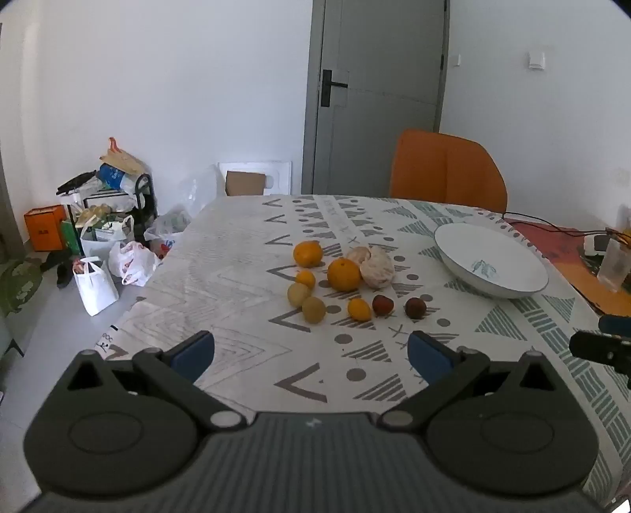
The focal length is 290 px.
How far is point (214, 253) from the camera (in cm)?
40.8
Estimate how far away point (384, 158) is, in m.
1.760
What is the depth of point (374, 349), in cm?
28.2
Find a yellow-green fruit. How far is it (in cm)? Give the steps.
Position in the image: (314, 310)
Opposite edges: (313, 296), (313, 323)
Size in the image = 323 - 296 = 27 px
Actual size: about 2.8 cm
Depth = focal length * actual size / size in the image = 290 * 2.8 / 27 = 30.1 cm
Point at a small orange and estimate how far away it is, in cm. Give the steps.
Position in the image: (307, 253)
Opposite edges: (293, 253), (323, 253)
Size in the image = 323 - 293 = 30 px
Actual size: about 4.0 cm
Depth = focal length * actual size / size in the image = 290 * 4.0 / 30 = 38.7 cm
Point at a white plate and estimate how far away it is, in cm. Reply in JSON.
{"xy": [483, 257], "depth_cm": 44.5}
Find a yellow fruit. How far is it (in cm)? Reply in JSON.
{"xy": [360, 312], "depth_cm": 31.1}
